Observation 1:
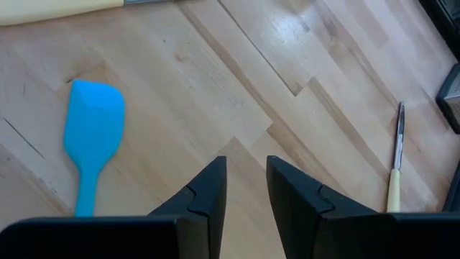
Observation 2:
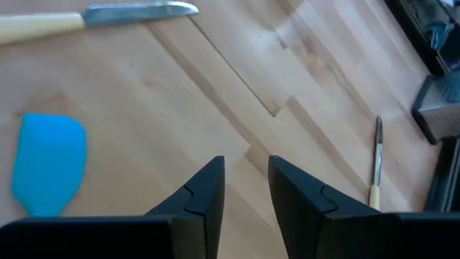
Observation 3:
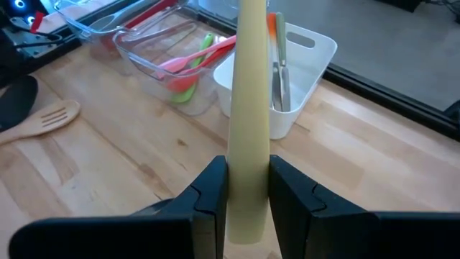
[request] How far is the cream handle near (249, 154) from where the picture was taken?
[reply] Around 9.9 cm.
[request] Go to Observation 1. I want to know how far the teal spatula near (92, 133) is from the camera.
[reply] Approximately 17.3 cm.
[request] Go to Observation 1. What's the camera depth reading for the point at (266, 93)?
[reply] 24.9 cm or so.
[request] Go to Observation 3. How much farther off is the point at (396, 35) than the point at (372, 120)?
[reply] Something like 157.5 cm.
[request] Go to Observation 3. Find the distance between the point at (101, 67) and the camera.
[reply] It's roughly 48.6 cm from the lens.
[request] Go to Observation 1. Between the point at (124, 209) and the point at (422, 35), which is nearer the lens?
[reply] The point at (124, 209) is closer.
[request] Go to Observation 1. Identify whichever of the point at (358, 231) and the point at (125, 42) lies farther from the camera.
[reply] The more distant is the point at (125, 42).
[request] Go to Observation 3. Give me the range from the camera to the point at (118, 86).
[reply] Estimated at 45.3 cm.
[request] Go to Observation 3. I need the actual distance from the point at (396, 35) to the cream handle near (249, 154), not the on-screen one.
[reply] 248.3 cm or so.
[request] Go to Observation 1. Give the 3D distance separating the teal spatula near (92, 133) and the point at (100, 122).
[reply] Approximately 1.0 cm.
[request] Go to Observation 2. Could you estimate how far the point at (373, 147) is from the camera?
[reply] 32.5 cm, roughly.
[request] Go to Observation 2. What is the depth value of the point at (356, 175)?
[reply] Depth: 29.7 cm.
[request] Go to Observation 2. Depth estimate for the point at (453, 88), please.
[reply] 38.2 cm from the camera.
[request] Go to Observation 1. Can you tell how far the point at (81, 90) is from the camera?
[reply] That's 17.6 cm.
